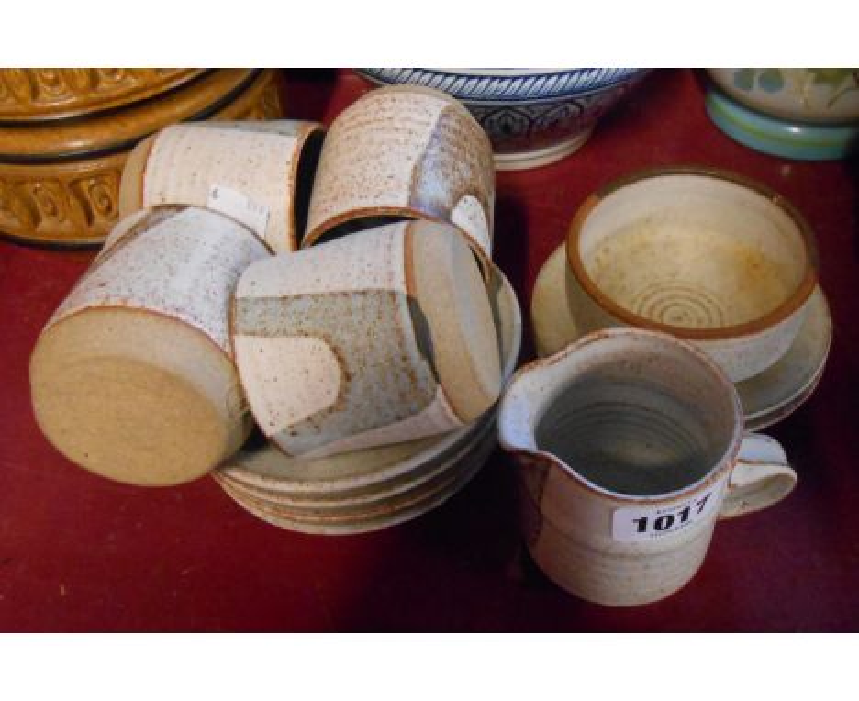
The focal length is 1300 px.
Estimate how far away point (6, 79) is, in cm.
68.6
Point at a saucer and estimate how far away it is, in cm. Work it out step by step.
Pixel: (751, 391)
Edge pixels: (531, 303), (817, 377)
Size in pixels = sqrt((817 - 531)^2 + (377 - 303)^2) = 295 px
Physical size: about 14.9 cm
Distance from the camera = focal length * physical size / size in pixels = 1300 * 14.9 / 295 = 65.7 cm
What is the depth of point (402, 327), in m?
0.556
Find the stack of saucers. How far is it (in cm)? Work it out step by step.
Pixel: (373, 470)
Edge pixels: (263, 518), (516, 356)
Size in pixels = sqrt((516 - 263)^2 + (518 - 356)^2) = 300 px
Physical size: about 14.2 cm
Distance from the camera = focal length * physical size / size in pixels = 1300 * 14.2 / 300 = 61.5 cm
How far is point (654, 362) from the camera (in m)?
0.585
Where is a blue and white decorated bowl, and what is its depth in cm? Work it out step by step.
Pixel: (524, 105)
Edge pixels: (358, 72), (608, 109)
Size in pixels = sqrt((608 - 358)^2 + (109 - 72)^2) = 253 px
Physical size: about 14.6 cm
Distance from the camera = focal length * physical size / size in pixels = 1300 * 14.6 / 253 = 75.0 cm
